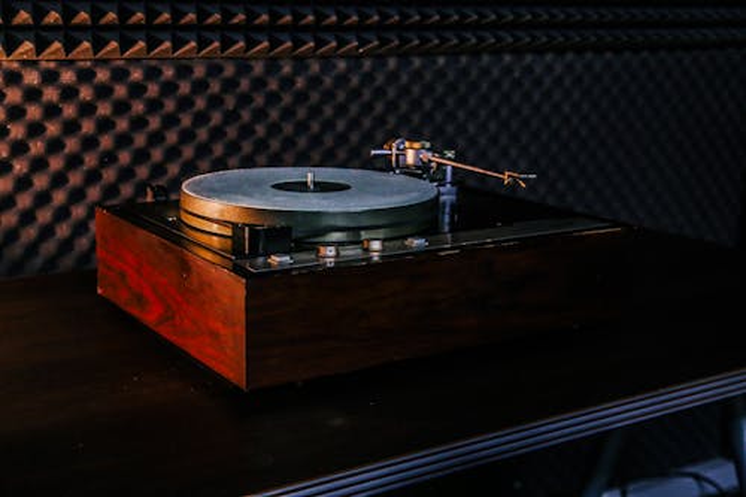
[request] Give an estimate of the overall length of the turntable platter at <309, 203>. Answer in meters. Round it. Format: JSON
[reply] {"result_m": 0.3}
